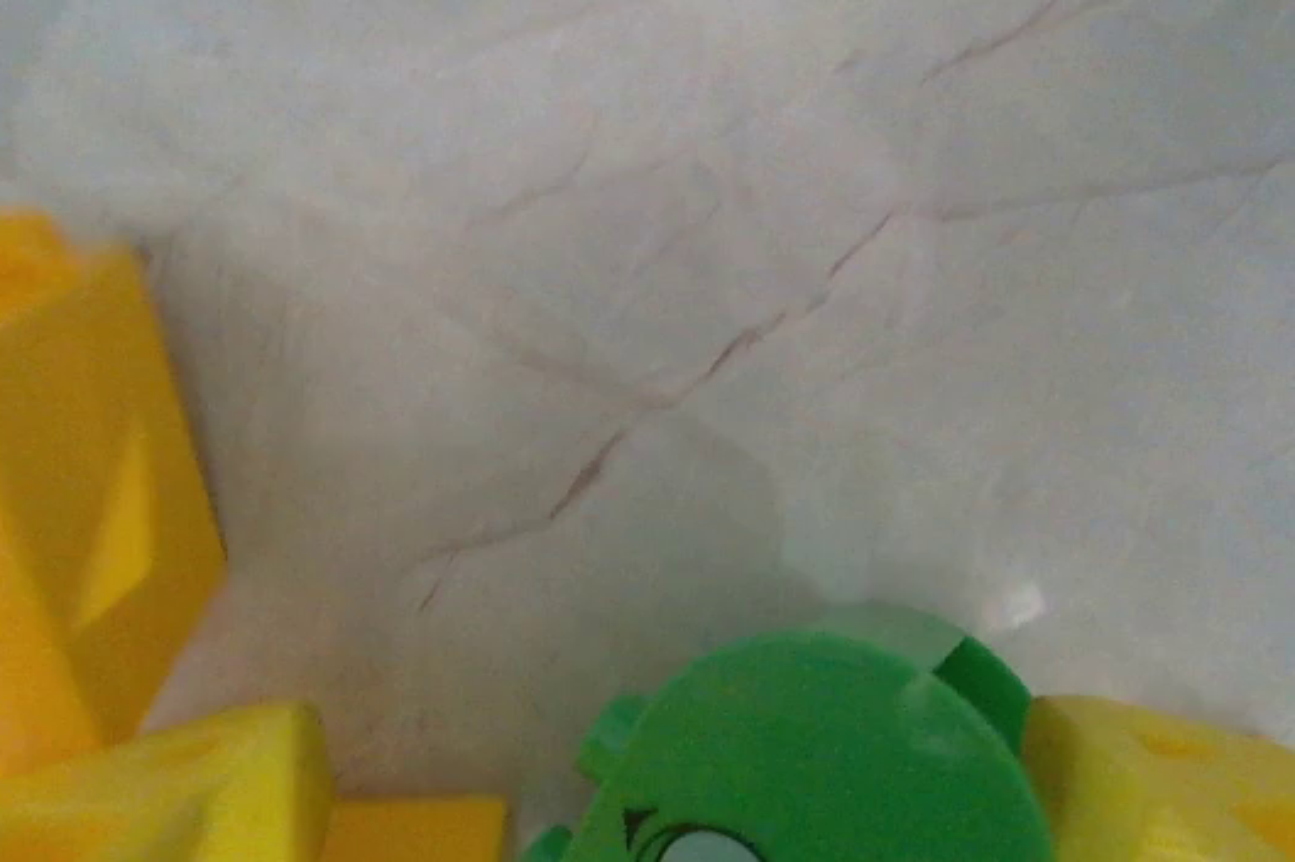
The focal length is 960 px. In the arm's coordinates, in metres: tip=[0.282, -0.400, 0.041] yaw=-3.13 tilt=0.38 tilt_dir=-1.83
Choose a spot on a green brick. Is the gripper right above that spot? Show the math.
Green brick: at (799, 838)
Where the gripper would land: (672, 748)
Error right in the image ≈ 0.009 m
Error up in the image ≈ -0.002 m
Image right, in the arm's axes = (cos(yaw), sin(yaw)) = (cos(-3.13), sin(-3.13)) = (-1.000, -0.012)
Image up, in the arm's axes = (-sin(yaw), cos(yaw)) = (0.012, -1.000)
Move = error right × image right + error up × image up = 0.009 × (-1.000, -0.012) + (-0.002) × (0.012, -1.000) = (-0.009, 0.002) m
New position = tip + move = (0.282, -0.400) + (-0.009, 0.002) = (0.273, -0.398) m
Length of the move = √((-0.009)² + 0.002²) = 0.009 m
Lined up (within 0.02 m)? 0.009 < 0.02, so yes
